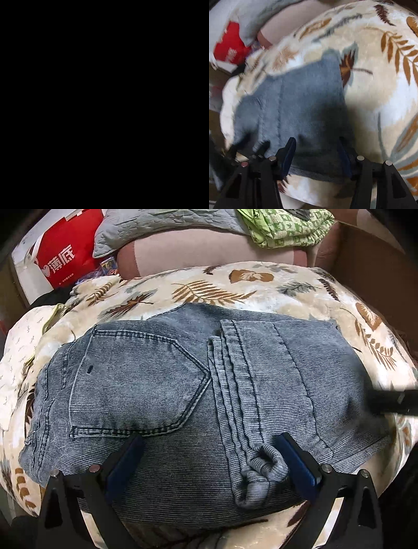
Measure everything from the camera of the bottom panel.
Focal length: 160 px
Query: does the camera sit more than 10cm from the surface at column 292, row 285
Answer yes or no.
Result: yes
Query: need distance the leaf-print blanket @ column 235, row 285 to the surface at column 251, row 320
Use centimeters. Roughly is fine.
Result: approximately 18cm
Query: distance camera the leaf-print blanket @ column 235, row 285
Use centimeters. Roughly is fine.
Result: approximately 29cm
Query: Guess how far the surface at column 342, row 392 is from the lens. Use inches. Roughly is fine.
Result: approximately 5in
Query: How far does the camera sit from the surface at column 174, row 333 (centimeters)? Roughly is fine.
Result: approximately 17cm
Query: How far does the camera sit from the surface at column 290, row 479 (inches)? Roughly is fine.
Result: approximately 3in
